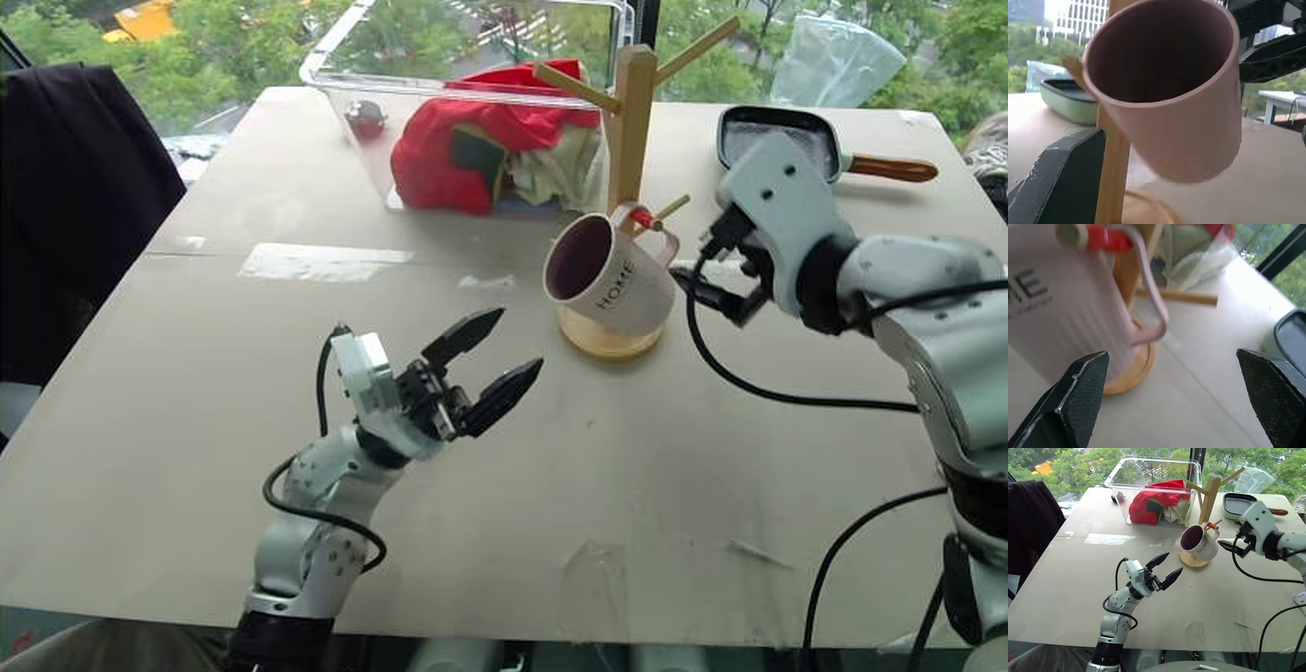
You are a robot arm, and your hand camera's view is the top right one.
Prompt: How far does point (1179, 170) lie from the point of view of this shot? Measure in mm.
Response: 169 mm

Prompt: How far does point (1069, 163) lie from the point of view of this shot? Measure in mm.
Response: 73 mm

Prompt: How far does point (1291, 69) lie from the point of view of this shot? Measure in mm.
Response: 223 mm

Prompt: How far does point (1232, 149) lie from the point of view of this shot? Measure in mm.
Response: 175 mm

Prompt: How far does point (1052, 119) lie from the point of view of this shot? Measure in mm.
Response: 549 mm

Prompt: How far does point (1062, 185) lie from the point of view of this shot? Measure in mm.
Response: 68 mm

